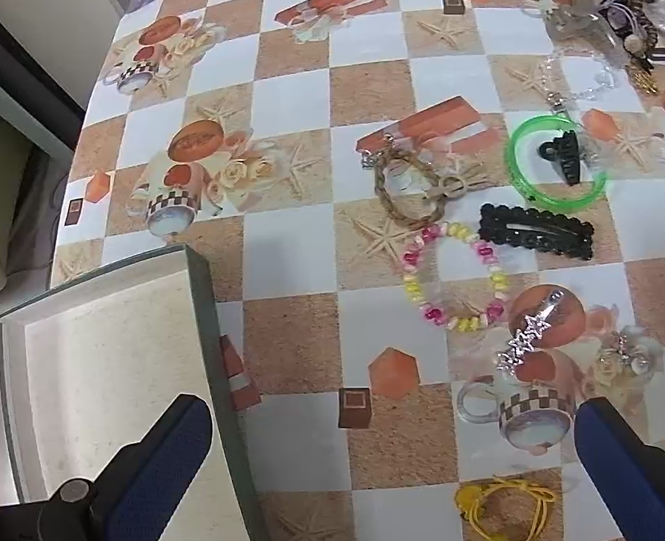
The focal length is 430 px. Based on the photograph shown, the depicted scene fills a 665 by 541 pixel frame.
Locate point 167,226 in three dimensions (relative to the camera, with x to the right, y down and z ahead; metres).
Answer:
(-0.131, -0.034, 0.324)

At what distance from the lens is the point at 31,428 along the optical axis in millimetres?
292

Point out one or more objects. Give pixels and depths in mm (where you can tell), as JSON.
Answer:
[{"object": "green bangle", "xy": [523, 185]}, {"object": "silver star clip", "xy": [531, 332], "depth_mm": 244}, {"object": "black barrette", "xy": [538, 231], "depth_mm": 262}, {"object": "pink-yellow bead bracelet", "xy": [453, 279]}, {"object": "yellow hair tie", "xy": [506, 508]}, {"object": "clear bead chain", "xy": [580, 75]}]

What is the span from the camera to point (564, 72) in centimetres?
29.9

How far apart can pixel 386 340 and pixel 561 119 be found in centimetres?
20.5

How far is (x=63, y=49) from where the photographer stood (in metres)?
0.757

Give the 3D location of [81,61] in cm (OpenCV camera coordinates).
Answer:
(-60.5, -48.0, 81.0)

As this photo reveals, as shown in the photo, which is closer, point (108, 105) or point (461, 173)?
point (461, 173)

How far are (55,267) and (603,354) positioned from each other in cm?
44.3

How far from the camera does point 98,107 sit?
1.256 feet

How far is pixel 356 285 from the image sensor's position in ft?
0.925

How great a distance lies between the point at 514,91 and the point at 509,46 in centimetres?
5.3

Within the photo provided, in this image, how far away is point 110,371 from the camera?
29.4cm

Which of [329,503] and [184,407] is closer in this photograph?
[184,407]

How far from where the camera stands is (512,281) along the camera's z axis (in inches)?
10.35

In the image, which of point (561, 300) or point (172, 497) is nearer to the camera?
point (172, 497)

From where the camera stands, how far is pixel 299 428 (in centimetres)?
26.3

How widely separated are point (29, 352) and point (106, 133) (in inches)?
8.48
